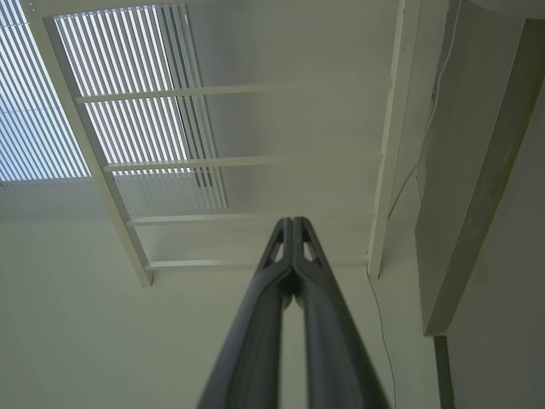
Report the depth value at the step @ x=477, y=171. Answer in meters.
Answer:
0.616 meters
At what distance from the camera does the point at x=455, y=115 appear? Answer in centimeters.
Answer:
70.0 centimeters
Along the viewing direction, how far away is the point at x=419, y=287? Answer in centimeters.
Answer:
97.4 centimeters
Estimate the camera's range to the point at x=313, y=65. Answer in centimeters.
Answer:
87.0 centimeters
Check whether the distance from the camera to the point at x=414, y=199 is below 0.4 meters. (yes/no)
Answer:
No
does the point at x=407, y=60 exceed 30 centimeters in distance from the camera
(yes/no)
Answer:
Yes
